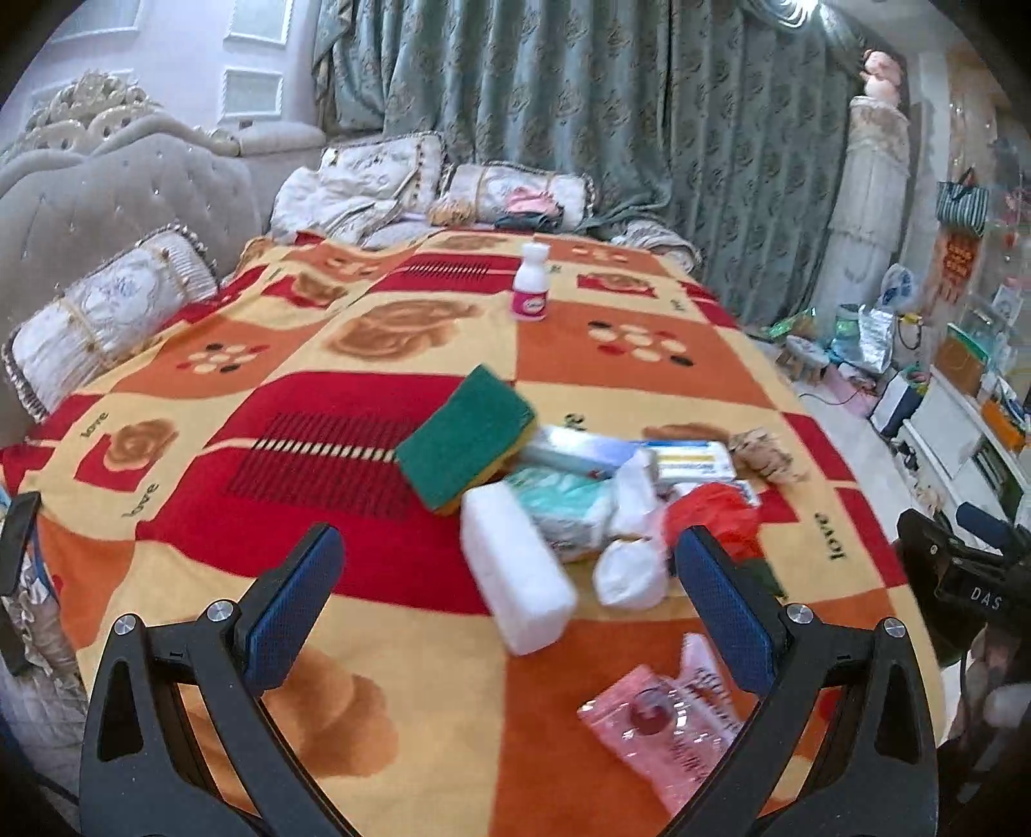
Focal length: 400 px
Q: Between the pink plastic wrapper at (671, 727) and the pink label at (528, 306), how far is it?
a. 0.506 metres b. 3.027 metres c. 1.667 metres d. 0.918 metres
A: a
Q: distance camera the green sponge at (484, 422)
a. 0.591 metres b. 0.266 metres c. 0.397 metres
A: b
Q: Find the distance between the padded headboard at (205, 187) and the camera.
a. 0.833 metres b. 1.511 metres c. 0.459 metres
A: a
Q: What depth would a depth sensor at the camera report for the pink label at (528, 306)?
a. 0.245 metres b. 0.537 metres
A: b
